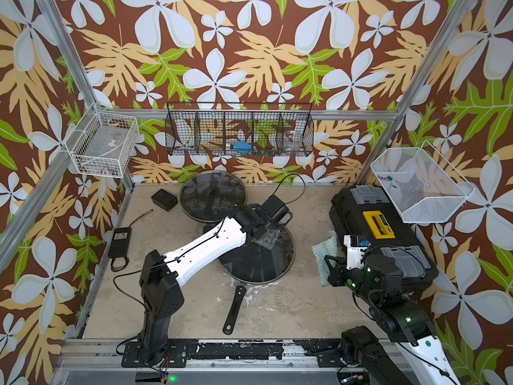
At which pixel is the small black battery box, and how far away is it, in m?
(166, 201), 1.109 m
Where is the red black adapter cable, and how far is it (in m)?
(114, 270), 0.927 m
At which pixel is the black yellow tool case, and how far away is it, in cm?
(366, 212), 90.3 cm
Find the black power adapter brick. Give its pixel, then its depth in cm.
(119, 245), 98.9 cm
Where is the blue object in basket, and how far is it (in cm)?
(242, 147), 96.0 cm
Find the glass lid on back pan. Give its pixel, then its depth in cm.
(206, 196), 95.4 cm
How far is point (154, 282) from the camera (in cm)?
50.7
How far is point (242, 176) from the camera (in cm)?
124.3
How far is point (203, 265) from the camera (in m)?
0.504
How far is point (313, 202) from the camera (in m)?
1.165
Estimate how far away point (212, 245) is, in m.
0.505
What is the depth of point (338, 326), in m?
0.819
